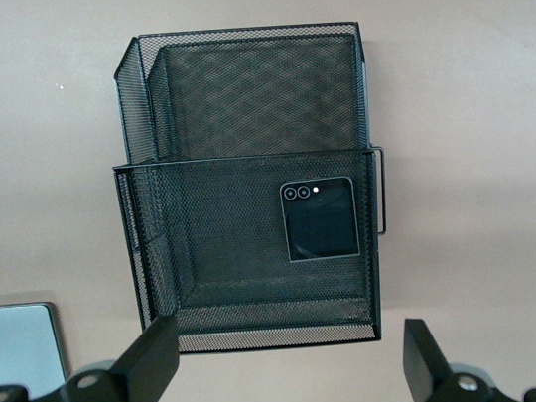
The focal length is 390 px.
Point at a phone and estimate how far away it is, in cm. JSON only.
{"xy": [319, 205], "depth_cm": 37.9}
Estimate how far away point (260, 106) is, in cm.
49.6
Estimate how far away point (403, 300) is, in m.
0.55
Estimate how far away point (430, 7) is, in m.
0.48
